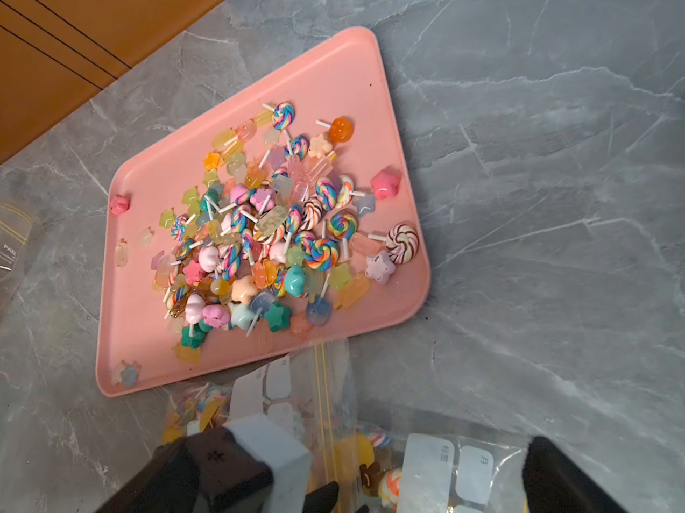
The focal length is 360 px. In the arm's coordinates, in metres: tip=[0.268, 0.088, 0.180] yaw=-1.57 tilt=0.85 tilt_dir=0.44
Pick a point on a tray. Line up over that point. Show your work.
Tray: pixel (333, 80)
Spot straight below the gripper: (473, 403)
Gap right in the picture ≈ -0.112 m
Gap up in the picture ≈ 0.274 m
Picture right, in the arm's axes = (cos(yaw), sin(yaw)) = (cos(-1.57), sin(-1.57)) = (0.001, -1.000)
Picture up, in the arm's axes = (-sin(yaw), cos(yaw)) = (1.000, 0.001)
Move = gap right × picture right + gap up × picture up = -0.112 × (0.001, -1.000) + 0.274 × (1.000, 0.001) = (0.274, 0.112) m
Target = tip + move = (0.268, 0.088) + (0.274, 0.112) = (0.542, 0.200) m
Distance to move = √(0.274² + 0.112²) = 0.296 m
Already lined up (within 0.02 m)? 0.296 ≥ 0.02, so no
